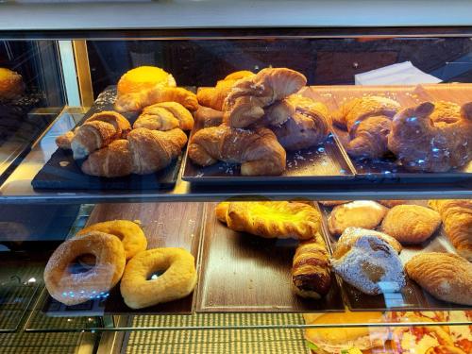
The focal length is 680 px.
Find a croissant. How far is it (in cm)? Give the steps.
Position in the image: (136, 153)
Edge pixels: (82, 169), (186, 139)
Span in the image = √((186 − 82)² + (169 − 139)²) = 108 px
True span ≈ 14.9 cm
Distance from the camera = focal length × true span ÷ span in the image = 680 × 14.9 ÷ 108 = 93.8 cm
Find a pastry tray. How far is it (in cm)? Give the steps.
Position in the image: (158, 235)
Edge pixels: (73, 316), (192, 203)
Span in the image = √((192 − 73)² + (316 − 203)²) = 164 px
True span ≈ 27.2 cm
Distance from the camera = focal length × true span ÷ span in the image = 680 × 27.2 ÷ 164 = 112.8 cm
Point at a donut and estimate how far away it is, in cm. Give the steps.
Position in the image: (90, 278)
Edge pixels: (48, 291), (122, 244)
Span in the image = √((122 − 48)² + (291 − 244)²) = 88 px
True span ≈ 12.9 cm
Distance from the camera = focal length × true span ÷ span in the image = 680 × 12.9 ÷ 88 = 99.7 cm
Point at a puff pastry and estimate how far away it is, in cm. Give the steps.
Position in the image: (274, 219)
Edge pixels: (217, 214), (320, 223)
Span in the image = √((320 − 217)² + (223 − 214)²) = 103 px
True span ≈ 16.4 cm
Distance from the camera = focal length × true span ÷ span in the image = 680 × 16.4 ÷ 103 = 108.3 cm
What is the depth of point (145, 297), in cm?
97.4
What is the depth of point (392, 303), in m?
0.995
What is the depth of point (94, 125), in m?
0.928
